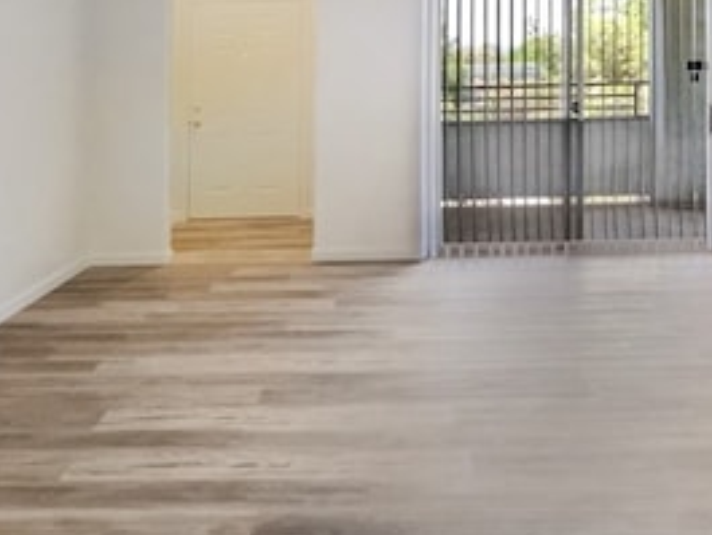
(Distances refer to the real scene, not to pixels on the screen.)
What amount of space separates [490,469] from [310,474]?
0.57 metres

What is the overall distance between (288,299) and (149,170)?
202cm

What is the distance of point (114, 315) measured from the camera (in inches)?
254

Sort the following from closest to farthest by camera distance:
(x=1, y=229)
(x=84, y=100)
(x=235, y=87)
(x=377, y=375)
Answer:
(x=377, y=375) → (x=1, y=229) → (x=84, y=100) → (x=235, y=87)

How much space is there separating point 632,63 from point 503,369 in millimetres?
4939

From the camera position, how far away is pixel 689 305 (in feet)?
20.7

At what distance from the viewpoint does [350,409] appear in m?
4.35

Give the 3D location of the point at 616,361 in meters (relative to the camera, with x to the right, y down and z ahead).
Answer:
(1.14, 0.41, 5.04)

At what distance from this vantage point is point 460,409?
431cm

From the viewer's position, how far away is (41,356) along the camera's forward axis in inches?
214

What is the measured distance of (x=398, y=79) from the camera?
827 centimetres

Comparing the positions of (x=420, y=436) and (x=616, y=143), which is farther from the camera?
(x=616, y=143)

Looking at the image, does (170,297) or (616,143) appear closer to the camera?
(170,297)

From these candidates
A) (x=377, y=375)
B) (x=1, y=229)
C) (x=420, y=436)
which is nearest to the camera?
(x=420, y=436)

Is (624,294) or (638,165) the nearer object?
(624,294)

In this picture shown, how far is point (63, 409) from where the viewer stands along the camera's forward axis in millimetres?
4457

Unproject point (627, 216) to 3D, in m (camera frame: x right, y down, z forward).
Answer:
(2.19, -0.41, 9.35)

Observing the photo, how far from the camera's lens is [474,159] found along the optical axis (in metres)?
9.06

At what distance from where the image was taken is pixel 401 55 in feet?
27.1

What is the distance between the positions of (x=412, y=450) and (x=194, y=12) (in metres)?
8.12

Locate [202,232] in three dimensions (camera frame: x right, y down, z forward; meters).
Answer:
(-1.36, -0.30, 10.38)

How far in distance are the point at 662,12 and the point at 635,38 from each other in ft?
0.93

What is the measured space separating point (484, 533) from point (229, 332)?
10.0ft
